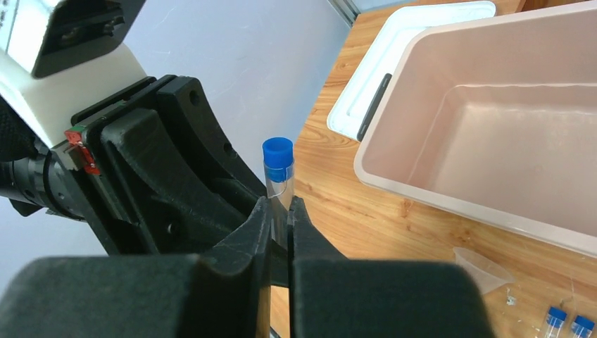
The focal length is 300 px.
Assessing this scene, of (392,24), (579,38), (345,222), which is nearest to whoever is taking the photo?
(579,38)

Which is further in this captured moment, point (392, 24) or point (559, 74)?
point (392, 24)

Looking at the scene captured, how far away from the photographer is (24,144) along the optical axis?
0.159 m

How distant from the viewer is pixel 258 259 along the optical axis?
0.267 ft

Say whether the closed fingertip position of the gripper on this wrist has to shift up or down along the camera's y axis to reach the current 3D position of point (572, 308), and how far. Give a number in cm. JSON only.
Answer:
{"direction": "down", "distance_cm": 11.9}

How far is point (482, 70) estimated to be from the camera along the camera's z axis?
38.5cm

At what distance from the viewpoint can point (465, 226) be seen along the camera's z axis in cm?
39.1

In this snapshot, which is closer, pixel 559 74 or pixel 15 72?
pixel 15 72

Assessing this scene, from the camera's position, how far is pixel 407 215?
1.478 ft

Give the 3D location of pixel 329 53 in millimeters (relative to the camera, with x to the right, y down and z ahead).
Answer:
(87, -296, 785)

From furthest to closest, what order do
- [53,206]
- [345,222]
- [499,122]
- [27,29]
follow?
1. [345,222]
2. [499,122]
3. [53,206]
4. [27,29]

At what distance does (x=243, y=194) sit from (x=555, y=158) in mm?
384

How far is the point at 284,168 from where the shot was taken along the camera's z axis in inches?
5.26

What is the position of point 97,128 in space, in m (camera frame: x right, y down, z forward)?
(-0.077, -0.015, 0.117)

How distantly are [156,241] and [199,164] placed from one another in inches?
1.67

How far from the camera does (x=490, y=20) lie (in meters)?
0.324

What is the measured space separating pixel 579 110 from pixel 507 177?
10.6 centimetres

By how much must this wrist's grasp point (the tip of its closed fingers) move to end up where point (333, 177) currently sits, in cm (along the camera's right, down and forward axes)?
(7.9, -0.1, 43.6)

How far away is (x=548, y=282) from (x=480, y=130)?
20.5cm

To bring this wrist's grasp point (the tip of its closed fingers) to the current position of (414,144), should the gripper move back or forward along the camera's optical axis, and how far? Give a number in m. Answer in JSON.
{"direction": "forward", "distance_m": 0.269}

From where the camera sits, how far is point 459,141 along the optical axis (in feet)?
1.447

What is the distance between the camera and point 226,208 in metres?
0.148

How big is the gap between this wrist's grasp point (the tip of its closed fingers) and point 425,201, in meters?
0.194

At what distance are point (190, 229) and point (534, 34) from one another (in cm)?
37.4

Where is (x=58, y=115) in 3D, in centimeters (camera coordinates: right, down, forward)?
(-9.8, -2.1, 12.4)

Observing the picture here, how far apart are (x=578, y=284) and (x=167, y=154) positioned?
396mm

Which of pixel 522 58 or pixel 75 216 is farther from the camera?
pixel 522 58
